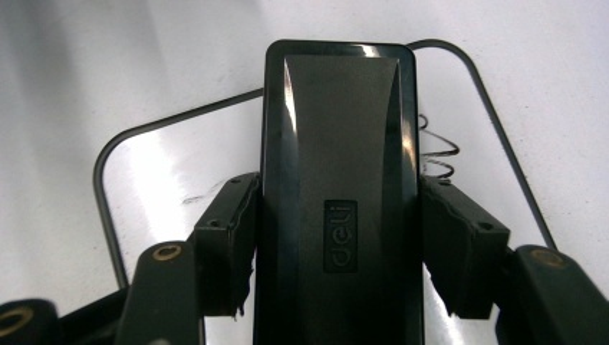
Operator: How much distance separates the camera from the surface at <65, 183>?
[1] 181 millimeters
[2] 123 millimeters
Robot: 2
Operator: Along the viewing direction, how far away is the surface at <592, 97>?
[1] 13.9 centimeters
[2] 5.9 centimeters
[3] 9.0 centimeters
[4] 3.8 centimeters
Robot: 1
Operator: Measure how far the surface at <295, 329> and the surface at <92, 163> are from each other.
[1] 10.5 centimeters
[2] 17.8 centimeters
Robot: 1
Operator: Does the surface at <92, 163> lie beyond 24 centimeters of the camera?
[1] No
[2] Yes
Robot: 1
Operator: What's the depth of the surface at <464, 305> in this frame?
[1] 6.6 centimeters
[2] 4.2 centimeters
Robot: 1
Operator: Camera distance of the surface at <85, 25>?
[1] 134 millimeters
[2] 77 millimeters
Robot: 1
